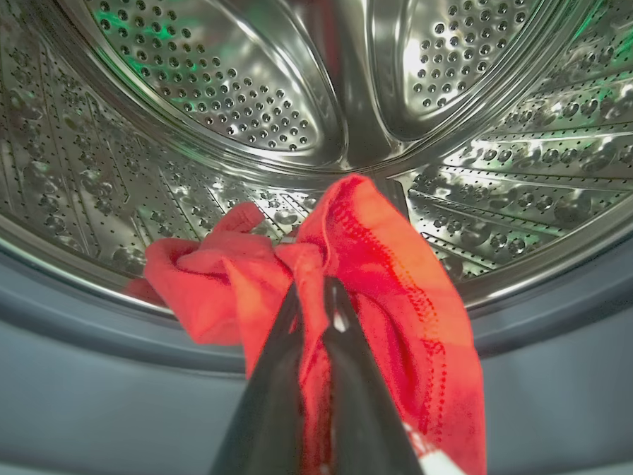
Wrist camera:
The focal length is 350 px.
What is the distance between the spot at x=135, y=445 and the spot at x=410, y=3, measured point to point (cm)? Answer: Around 39.9 centimeters
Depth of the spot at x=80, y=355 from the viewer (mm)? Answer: Around 159 millimeters
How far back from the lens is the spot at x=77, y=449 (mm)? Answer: Around 139 millimeters
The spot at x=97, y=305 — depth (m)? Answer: Around 0.180 meters
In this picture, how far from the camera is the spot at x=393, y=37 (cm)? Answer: Around 34.7 centimeters
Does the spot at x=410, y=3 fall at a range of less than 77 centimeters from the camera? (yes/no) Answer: Yes
